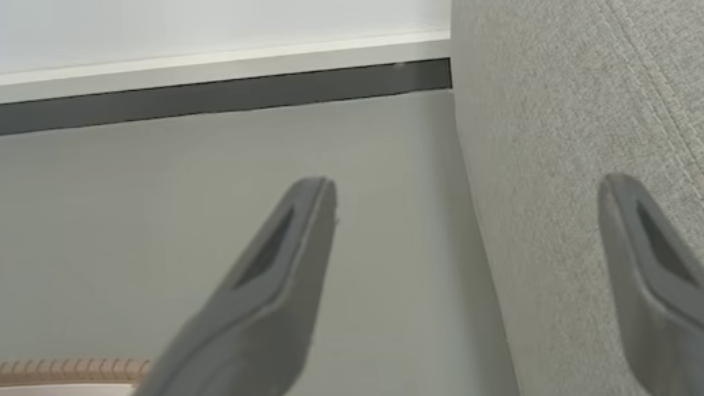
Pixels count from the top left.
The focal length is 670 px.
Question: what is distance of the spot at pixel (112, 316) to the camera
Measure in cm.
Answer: About 55.5 cm from the camera.

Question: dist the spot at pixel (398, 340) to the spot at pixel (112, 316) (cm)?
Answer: Roughly 22.0 cm.

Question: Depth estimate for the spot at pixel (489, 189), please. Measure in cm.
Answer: Estimated at 34.5 cm.

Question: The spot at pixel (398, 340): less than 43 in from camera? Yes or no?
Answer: yes

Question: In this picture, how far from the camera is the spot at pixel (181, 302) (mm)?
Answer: Depth: 555 mm.

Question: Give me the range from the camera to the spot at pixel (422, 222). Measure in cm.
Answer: 57.7 cm.

